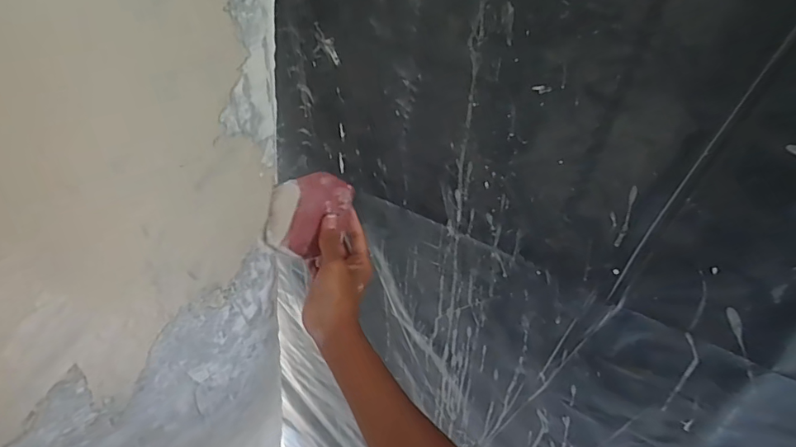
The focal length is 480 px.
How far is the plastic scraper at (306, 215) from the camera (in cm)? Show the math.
Opposite edges: (267, 215), (350, 215)
Real size ≈ 9.0 cm
Size in pixels = 350 - 267 = 83 px
Distance = focal length × real size / size in pixels = 480 × 9.0 / 83 = 52.0 cm
